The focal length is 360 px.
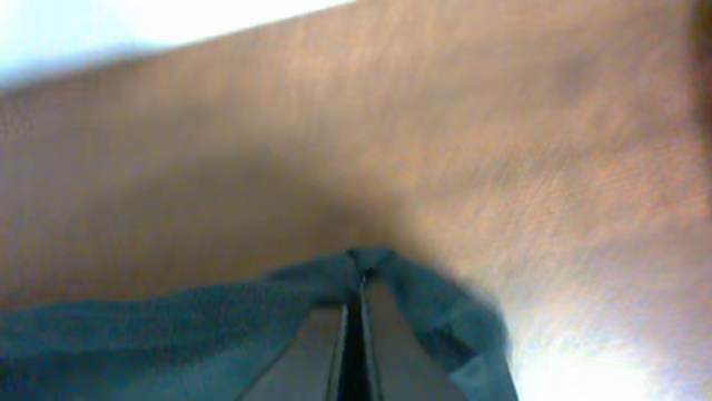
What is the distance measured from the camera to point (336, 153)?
17.4 centimetres

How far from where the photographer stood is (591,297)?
0.160 m

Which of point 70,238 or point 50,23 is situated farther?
point 70,238

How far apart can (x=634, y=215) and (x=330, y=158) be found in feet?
0.464

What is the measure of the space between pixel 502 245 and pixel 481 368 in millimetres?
55

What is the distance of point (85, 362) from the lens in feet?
0.557

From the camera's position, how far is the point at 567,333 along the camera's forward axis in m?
0.159

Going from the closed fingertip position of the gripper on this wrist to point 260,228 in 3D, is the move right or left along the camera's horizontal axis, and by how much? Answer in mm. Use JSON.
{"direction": "left", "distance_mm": 44}

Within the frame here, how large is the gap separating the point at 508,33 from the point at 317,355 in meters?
0.177

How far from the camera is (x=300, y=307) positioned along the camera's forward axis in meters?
0.164

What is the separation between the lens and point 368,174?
17.2 centimetres

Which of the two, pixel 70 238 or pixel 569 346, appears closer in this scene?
pixel 569 346

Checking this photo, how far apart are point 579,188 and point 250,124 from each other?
159mm

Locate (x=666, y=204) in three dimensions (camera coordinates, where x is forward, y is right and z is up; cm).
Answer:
(16.2, 14.2, -0.2)

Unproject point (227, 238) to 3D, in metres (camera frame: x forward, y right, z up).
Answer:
(0.173, -0.060, -0.019)

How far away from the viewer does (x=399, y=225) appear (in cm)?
16.9

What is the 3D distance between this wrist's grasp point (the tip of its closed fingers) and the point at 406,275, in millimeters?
74

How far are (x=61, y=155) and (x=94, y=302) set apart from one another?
0.253 feet

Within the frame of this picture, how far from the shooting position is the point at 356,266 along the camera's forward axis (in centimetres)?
16.7

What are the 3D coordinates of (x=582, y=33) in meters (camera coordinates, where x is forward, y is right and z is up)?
(0.172, 0.111, 0.080)

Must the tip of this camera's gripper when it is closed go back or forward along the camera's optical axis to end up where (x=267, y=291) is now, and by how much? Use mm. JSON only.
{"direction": "forward", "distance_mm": 71}

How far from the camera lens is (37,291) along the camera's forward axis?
0.177 meters

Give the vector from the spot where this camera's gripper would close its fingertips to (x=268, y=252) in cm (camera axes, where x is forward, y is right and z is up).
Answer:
(7.7, -4.0, 1.0)

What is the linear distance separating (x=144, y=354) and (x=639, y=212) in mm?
238
